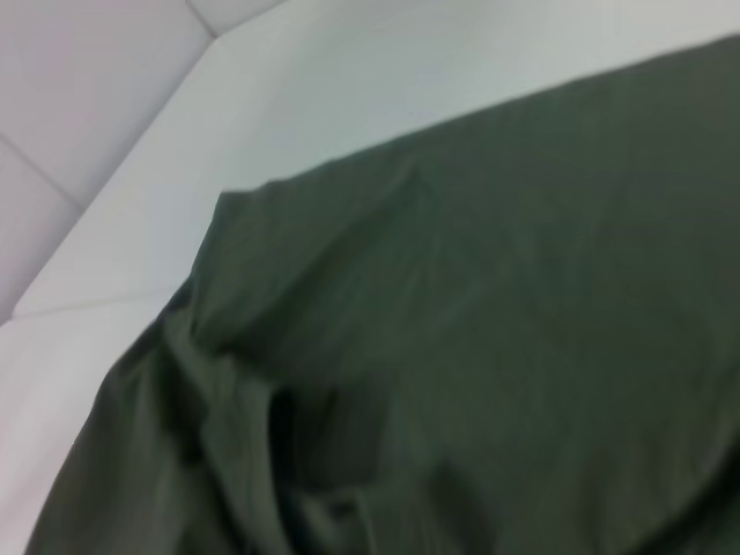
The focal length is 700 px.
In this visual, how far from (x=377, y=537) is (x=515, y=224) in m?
0.200

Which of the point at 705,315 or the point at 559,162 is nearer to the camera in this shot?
the point at 705,315

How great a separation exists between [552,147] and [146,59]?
0.787 m

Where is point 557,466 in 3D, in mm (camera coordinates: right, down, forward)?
(77, 79, 301)

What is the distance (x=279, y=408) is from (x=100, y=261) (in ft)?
1.493

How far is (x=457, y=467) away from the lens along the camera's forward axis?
33.0cm

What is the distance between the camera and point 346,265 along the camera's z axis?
50.0cm

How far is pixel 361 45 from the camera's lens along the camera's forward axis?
776mm

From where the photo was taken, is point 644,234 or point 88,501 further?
point 88,501

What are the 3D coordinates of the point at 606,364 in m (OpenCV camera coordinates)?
(0.105, 0.038, 0.322)

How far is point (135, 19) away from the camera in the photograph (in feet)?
3.403

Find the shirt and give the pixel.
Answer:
(486, 313)

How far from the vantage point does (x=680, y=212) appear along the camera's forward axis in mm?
359

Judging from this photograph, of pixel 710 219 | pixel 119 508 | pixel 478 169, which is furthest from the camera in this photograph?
pixel 478 169

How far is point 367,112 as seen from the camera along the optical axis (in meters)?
0.655

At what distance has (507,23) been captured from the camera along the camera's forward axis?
2.019 feet

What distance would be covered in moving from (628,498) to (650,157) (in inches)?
8.11

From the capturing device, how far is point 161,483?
0.418 metres
